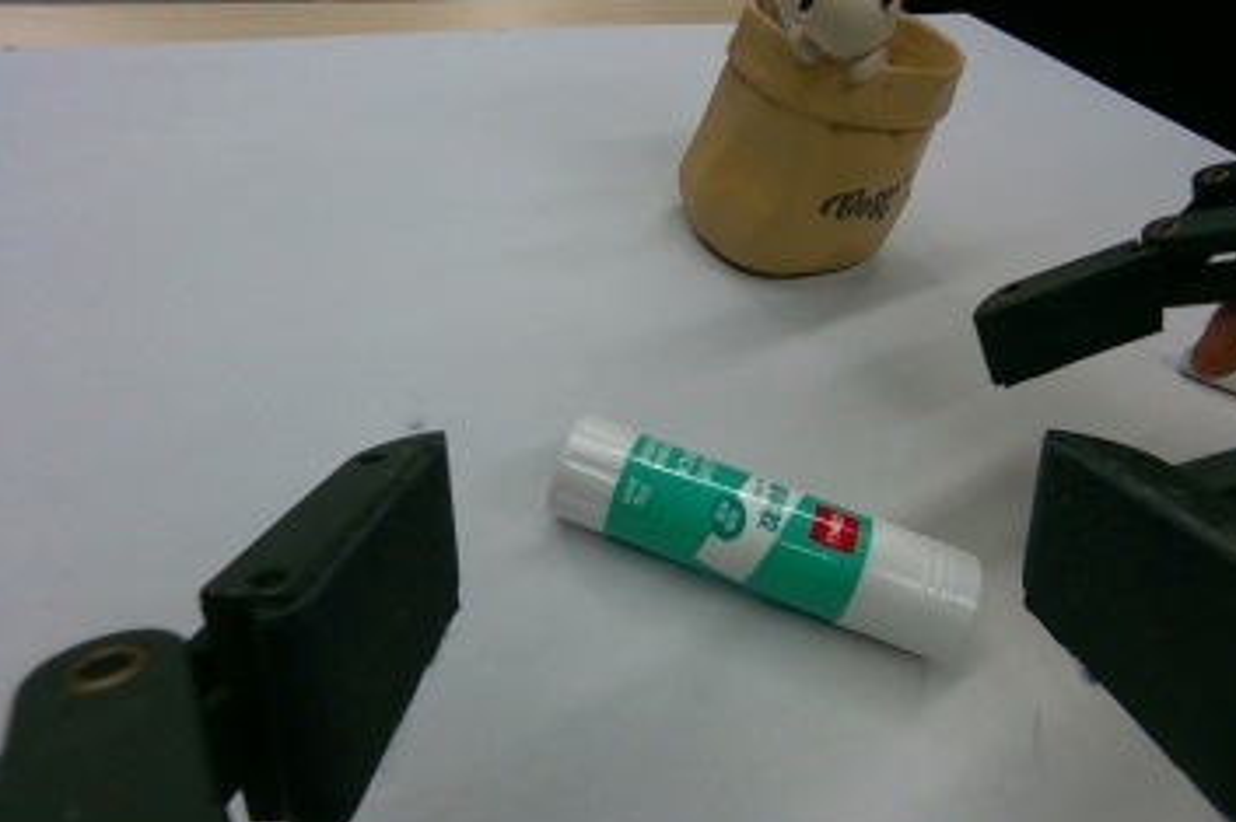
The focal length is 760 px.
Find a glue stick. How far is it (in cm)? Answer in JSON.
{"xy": [835, 564], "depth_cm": 16.4}
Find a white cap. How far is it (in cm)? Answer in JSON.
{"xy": [596, 445], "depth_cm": 17.1}
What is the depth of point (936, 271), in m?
0.307
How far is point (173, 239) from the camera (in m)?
0.226
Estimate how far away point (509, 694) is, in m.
0.151
